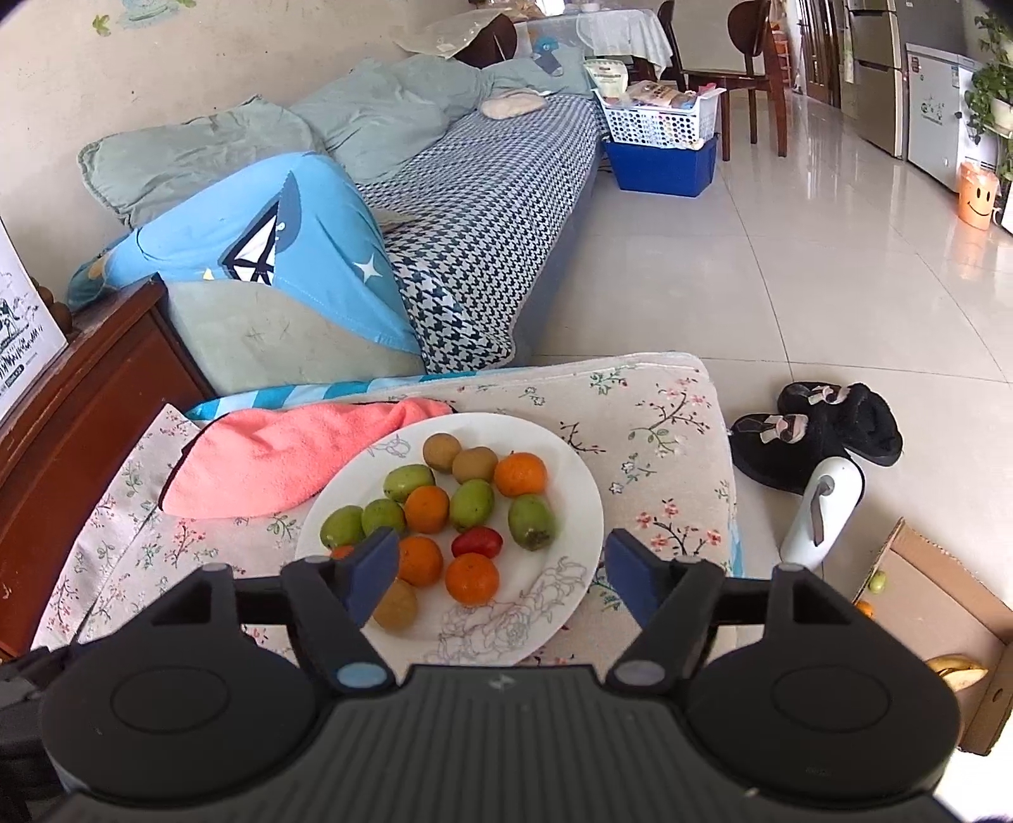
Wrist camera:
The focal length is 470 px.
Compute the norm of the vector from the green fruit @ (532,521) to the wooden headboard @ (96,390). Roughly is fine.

0.49 metres

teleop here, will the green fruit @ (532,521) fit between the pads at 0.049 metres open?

yes

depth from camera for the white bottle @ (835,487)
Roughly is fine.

0.40 metres

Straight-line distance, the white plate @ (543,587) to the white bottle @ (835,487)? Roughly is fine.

0.36 metres

